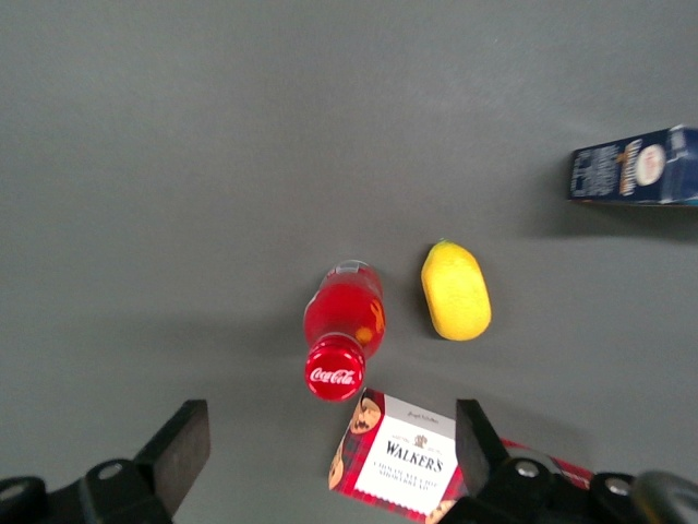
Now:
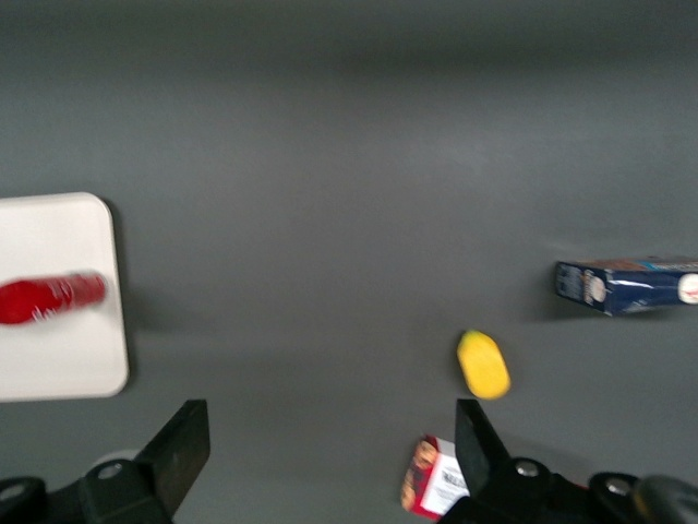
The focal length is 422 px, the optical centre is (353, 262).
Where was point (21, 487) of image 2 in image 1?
on the gripper
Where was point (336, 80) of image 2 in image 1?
out of view
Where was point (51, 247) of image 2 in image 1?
out of view
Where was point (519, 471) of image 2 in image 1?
on the gripper
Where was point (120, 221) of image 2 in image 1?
out of view
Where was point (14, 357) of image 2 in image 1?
out of view
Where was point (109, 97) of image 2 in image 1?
out of view
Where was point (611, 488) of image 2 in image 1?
on the gripper
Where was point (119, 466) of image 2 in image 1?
on the gripper
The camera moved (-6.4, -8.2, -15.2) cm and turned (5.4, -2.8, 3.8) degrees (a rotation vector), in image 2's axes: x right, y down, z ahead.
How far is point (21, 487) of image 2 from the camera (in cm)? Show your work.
In image 1: it moves with the camera, so can't triangulate
Depth by eye: about 9.1 cm
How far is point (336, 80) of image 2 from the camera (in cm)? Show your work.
In image 1: out of view, so can't triangulate
Depth by eye: about 54.2 cm
